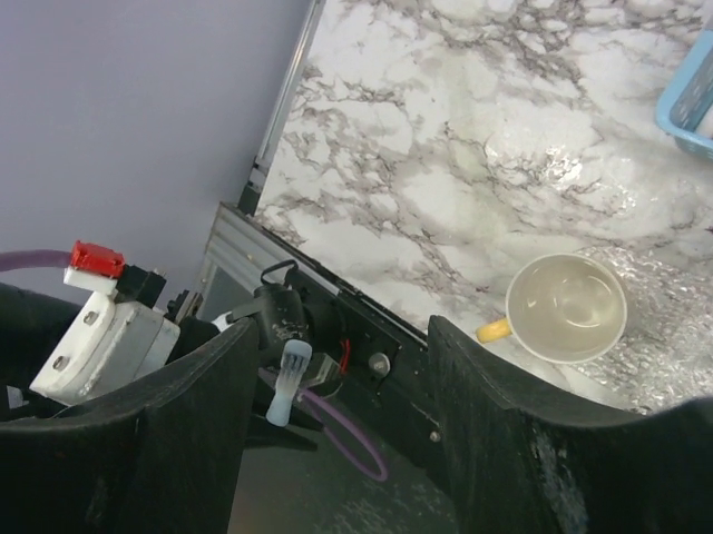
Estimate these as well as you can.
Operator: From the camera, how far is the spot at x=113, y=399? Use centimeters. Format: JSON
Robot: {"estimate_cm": 8.2}
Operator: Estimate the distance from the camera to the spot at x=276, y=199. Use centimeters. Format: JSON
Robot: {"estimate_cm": 63.6}
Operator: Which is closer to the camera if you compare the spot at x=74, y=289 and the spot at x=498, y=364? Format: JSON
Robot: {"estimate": "spot at x=498, y=364"}
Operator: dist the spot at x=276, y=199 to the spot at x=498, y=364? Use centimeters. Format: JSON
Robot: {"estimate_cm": 57.4}
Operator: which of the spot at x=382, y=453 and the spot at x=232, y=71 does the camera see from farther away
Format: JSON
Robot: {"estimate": "spot at x=232, y=71"}
